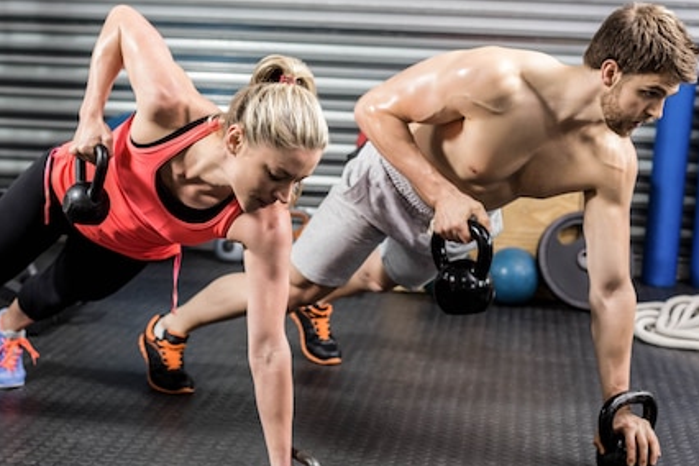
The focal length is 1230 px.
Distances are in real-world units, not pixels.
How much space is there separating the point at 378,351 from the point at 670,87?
1691mm

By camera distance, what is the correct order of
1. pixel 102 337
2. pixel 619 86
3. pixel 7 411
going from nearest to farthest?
pixel 619 86 → pixel 7 411 → pixel 102 337

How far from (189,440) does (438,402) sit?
75cm

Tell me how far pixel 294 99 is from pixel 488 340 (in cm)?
210

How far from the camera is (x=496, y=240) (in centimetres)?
488

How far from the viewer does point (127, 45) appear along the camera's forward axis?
2644 millimetres

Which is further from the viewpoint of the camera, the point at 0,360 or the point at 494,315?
the point at 494,315

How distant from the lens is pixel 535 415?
10.7ft

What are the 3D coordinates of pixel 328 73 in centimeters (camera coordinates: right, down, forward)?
(-9, -71, 543)

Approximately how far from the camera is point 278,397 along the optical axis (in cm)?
234

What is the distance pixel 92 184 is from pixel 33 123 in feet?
10.5

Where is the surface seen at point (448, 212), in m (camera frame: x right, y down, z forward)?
(0.20, -0.04, 2.51)

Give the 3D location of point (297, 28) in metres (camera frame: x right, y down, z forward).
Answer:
(-0.23, -0.91, 5.43)

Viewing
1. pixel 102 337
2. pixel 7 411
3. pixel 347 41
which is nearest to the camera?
pixel 7 411

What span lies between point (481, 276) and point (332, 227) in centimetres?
67

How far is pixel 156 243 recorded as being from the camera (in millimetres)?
2765

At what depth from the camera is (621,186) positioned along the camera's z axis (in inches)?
106

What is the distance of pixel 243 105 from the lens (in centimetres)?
224

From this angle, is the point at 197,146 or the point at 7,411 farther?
the point at 7,411

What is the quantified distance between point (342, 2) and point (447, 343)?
78.1 inches

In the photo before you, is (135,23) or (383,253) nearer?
(135,23)

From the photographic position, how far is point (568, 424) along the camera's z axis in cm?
319

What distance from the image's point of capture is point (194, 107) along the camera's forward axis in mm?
2559
